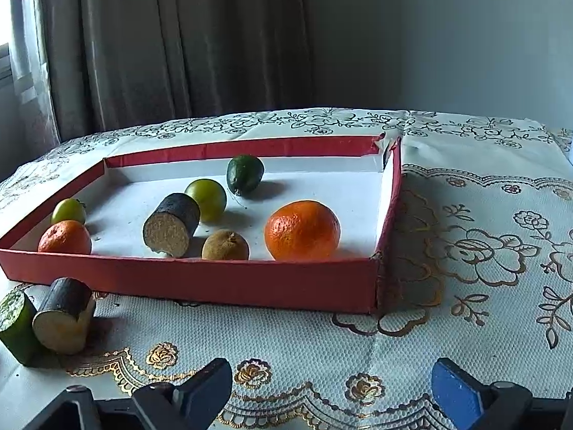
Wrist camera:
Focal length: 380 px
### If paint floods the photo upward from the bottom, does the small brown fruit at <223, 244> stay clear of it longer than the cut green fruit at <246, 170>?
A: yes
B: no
B

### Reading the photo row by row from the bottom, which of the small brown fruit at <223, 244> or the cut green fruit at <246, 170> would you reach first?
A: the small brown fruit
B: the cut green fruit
A

